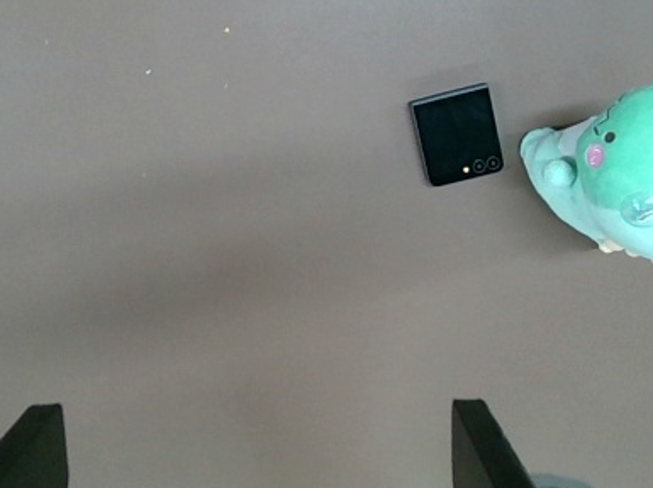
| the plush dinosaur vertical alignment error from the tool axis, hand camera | up 1.0 in |
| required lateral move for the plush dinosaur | right |
